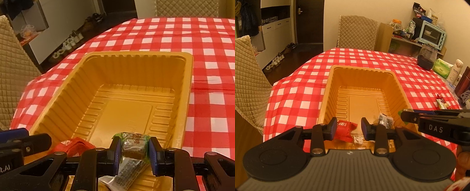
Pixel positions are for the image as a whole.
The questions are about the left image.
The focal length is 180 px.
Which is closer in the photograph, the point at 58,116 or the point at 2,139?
the point at 2,139

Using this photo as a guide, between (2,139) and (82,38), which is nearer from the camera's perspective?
(2,139)

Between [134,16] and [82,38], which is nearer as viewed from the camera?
[82,38]

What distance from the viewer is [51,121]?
0.284 meters

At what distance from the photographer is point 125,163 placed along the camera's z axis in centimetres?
22.7

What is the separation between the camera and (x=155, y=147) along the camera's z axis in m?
0.110

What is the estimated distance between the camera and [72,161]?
8.9cm

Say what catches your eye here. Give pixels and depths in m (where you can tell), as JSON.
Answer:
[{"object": "green-and-brown wrapped snack", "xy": [134, 143], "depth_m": 0.132}, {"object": "yellow plastic tray", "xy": [135, 55], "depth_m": 0.334}, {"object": "red packet", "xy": [74, 145], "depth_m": 0.264}, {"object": "dark clear packet", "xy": [128, 173]}]

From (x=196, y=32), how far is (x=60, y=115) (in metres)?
0.437

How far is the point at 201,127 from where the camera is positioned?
0.857 ft

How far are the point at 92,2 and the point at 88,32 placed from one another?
27.96 inches

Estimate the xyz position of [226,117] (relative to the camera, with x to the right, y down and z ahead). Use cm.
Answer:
(17.7, 3.6, 25.9)

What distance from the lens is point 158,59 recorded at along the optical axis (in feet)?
1.050

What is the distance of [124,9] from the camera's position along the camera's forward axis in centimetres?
305.6

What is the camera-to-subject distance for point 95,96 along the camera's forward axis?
1.227 feet

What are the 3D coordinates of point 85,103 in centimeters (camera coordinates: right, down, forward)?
(-6.3, 1.6, 35.1)

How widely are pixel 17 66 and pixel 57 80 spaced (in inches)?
23.61

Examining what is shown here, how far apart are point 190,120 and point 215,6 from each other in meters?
1.047
